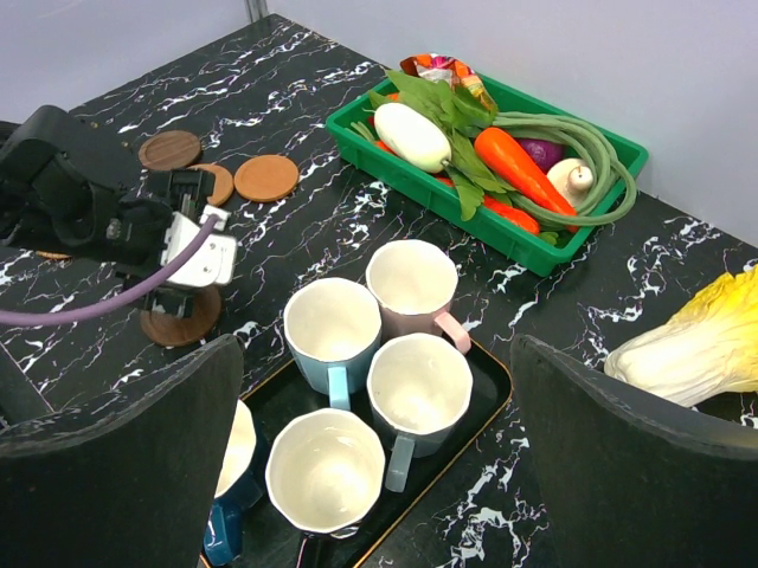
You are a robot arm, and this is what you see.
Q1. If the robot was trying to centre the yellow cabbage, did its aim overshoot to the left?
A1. yes

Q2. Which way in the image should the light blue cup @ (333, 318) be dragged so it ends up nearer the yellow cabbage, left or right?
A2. right

